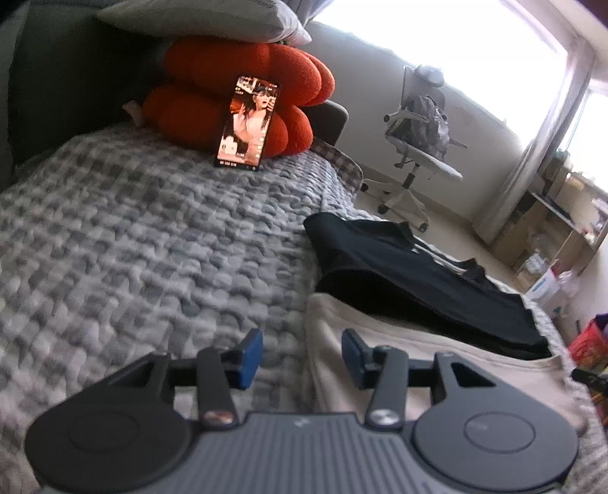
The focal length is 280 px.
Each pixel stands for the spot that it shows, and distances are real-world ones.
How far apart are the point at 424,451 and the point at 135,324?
0.19 metres

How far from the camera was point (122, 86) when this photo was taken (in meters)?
0.39

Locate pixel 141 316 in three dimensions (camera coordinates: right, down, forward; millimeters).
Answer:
(-114, 35, 179)

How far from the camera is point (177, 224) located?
0.27 m

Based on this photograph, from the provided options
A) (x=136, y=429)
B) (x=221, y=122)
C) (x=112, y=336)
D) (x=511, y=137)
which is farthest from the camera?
(x=511, y=137)

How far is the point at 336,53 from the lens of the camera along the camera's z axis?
169.4 centimetres

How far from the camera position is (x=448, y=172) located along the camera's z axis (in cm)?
148.5

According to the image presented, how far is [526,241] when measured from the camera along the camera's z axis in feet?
6.39

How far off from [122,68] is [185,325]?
0.54m

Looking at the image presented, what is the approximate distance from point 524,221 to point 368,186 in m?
1.52

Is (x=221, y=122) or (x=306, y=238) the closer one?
(x=306, y=238)

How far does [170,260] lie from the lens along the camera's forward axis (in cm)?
23.2

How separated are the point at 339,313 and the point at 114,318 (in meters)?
0.16

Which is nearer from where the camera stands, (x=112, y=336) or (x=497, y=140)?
(x=112, y=336)

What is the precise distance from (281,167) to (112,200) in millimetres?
305

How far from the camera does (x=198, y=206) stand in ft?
0.97

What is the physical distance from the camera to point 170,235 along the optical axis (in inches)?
10.12

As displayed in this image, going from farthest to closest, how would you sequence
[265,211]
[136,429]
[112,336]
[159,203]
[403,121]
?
[403,121] > [265,211] > [159,203] > [112,336] > [136,429]

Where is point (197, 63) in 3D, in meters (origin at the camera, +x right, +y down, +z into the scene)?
(-0.177, -0.350, 0.368)

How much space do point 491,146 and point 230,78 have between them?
250.7 cm

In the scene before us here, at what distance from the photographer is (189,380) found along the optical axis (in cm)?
8.7

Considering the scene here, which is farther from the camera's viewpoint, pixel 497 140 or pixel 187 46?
pixel 497 140

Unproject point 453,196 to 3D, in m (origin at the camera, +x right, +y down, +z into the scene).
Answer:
(1.385, -0.651, 2.260)
